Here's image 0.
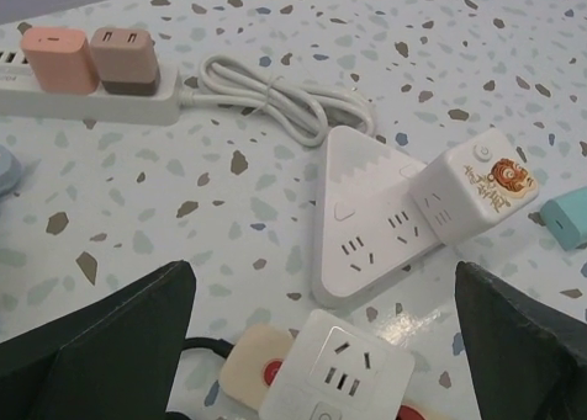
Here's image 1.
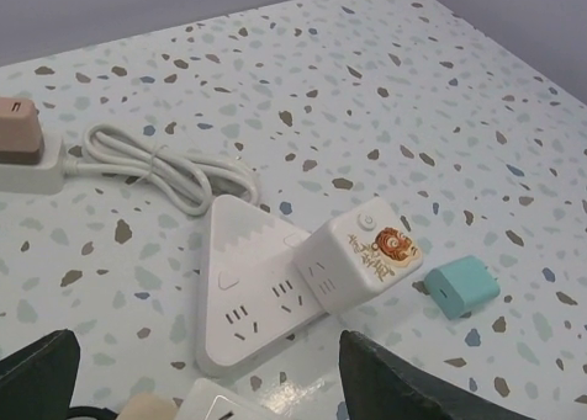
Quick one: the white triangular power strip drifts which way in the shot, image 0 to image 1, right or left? left
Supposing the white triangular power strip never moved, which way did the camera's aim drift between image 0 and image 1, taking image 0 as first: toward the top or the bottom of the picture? the top
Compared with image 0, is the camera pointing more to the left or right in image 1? right
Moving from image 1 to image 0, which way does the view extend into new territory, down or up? down
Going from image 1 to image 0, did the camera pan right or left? left
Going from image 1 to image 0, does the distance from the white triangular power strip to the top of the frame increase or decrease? decrease
